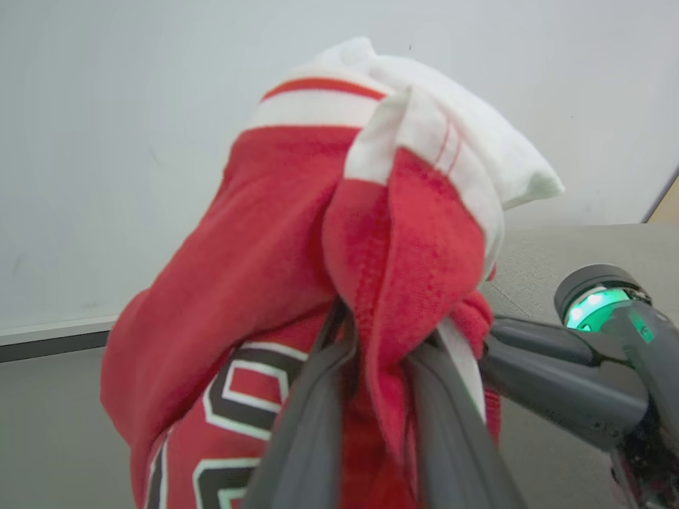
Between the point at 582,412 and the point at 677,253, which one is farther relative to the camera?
the point at 677,253

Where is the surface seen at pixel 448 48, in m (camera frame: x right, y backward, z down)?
(0.205, -0.650, -0.384)

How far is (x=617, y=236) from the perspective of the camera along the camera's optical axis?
2.219 feet

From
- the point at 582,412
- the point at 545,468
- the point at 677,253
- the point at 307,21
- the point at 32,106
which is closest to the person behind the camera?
the point at 582,412

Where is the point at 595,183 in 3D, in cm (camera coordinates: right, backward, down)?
(84.5, -109.1, -23.6)

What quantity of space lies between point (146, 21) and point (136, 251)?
1.114ft

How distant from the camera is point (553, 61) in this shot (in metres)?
0.76

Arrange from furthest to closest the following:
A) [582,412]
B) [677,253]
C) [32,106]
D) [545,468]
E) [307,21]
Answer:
[677,253] > [307,21] > [32,106] > [545,468] > [582,412]

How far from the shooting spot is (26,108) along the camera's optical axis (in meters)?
0.46

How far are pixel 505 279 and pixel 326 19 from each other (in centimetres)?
48.7

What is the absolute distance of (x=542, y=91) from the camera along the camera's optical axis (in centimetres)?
79.2

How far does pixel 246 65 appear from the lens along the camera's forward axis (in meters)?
0.54

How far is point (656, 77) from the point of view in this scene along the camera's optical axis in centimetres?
93.3

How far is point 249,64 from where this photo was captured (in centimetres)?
54.0

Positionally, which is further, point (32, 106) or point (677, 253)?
point (677, 253)

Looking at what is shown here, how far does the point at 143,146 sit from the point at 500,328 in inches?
22.53

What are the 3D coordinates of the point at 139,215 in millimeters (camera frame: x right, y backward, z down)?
(-316, -587, -61)

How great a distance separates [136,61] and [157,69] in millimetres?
25

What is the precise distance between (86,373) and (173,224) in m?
0.31

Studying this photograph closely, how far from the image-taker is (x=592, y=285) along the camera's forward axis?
0.16 m

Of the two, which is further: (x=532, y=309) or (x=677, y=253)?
(x=677, y=253)

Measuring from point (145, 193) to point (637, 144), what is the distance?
1411 millimetres

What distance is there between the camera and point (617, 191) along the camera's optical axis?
1.18m
